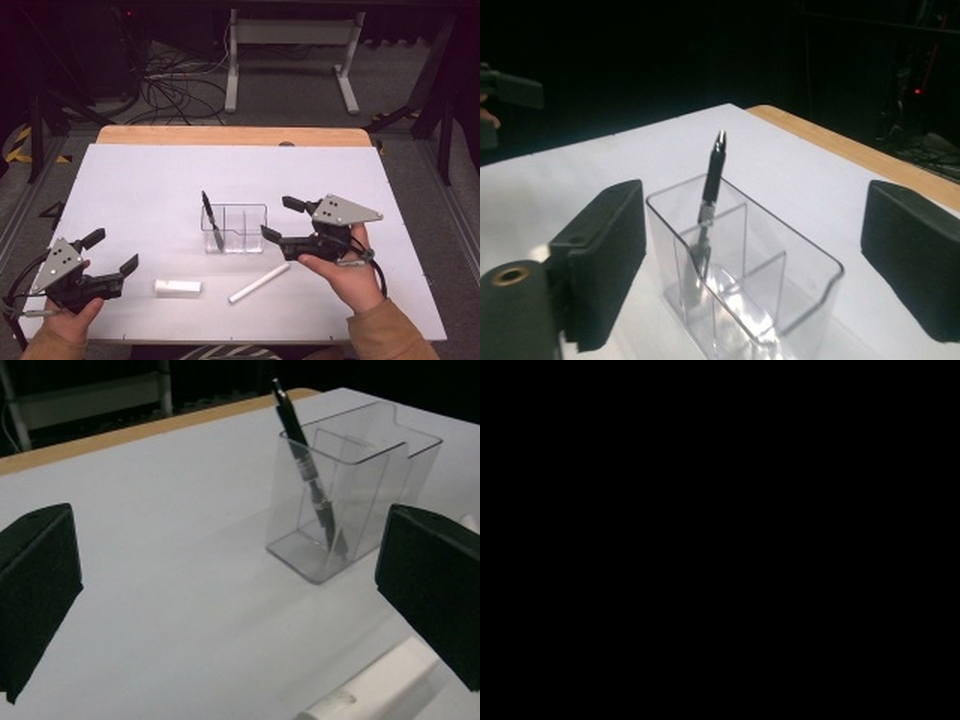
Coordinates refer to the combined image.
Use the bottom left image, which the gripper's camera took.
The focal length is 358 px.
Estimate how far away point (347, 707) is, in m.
0.17
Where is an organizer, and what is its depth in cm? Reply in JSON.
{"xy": [350, 497], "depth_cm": 22.7}
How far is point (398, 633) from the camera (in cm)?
23.8
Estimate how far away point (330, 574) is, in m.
0.28
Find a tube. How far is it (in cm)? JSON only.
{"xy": [372, 689], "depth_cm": 18.4}
